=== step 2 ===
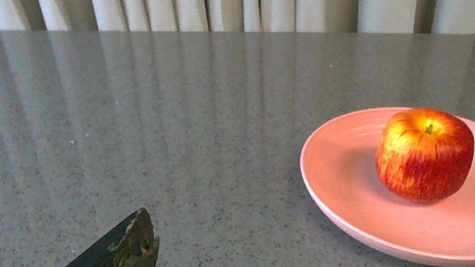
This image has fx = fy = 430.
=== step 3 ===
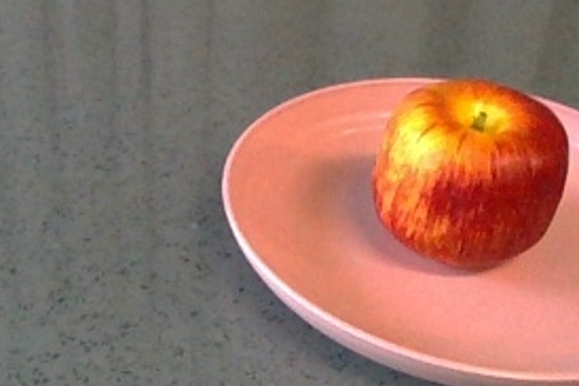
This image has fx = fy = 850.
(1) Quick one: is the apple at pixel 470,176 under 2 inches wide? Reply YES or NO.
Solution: NO
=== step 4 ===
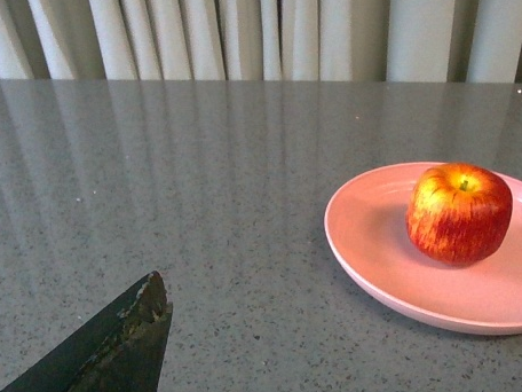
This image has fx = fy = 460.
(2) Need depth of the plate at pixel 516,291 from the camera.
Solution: About 12.0 inches
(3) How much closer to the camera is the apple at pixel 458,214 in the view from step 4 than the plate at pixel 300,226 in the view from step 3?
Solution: 2.2 inches
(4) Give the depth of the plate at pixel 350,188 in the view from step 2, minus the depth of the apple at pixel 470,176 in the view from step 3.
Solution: 2.0 inches
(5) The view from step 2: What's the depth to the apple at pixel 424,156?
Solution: About 11.6 inches
